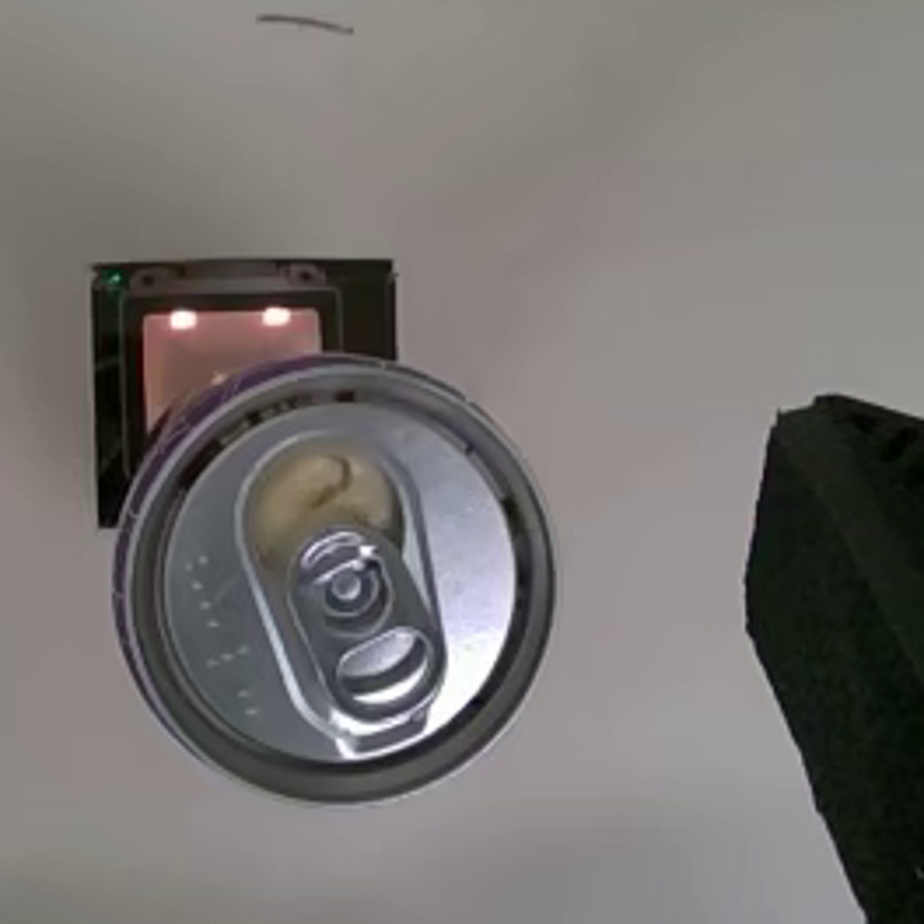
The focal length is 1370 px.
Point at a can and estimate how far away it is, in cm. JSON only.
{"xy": [334, 565], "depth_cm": 16.8}
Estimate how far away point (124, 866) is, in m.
0.311
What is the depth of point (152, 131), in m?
0.317
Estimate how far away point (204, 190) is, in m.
0.319
